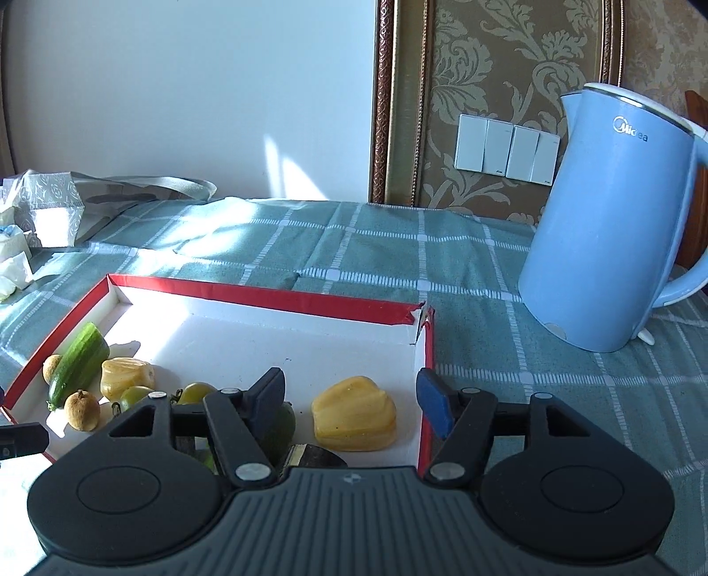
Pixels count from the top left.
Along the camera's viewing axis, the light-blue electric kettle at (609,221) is 0.204 metres out.
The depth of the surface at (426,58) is 0.373 metres.
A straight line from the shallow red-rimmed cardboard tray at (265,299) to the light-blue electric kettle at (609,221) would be 0.290 metres long.
